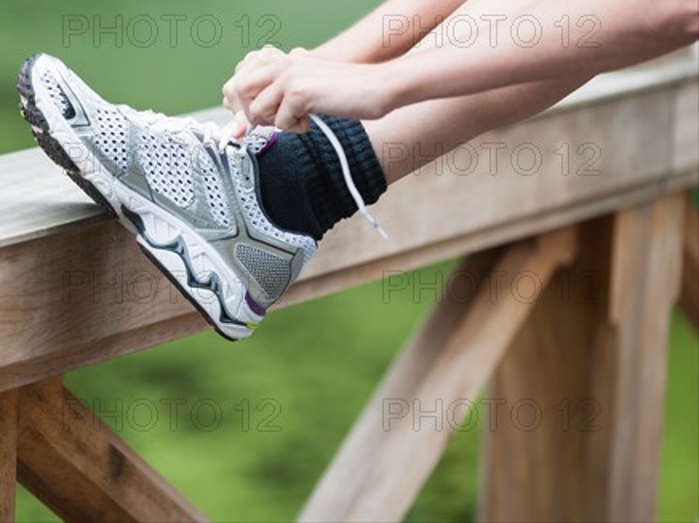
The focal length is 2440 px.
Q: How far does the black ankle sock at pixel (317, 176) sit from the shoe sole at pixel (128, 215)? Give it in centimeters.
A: 16.6 centimeters.
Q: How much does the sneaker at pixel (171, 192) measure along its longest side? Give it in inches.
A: 10.1 inches.
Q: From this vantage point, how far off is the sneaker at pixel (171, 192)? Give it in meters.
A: 1.816 meters.
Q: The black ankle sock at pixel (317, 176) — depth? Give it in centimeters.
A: 188.3 centimeters.
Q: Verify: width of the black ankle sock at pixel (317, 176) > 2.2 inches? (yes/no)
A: Yes.
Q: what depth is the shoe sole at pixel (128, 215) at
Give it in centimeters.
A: 180.4 centimeters.
